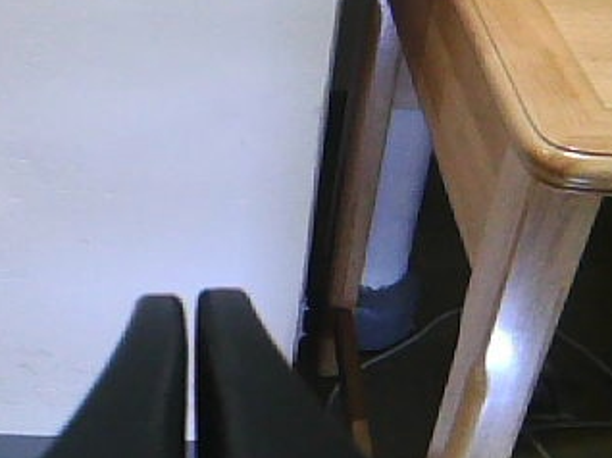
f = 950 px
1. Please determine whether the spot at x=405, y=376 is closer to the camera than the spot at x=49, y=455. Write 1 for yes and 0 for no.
0
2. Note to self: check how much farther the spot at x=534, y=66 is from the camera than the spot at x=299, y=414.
0.448 metres
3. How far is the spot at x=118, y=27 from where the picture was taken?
0.738 metres
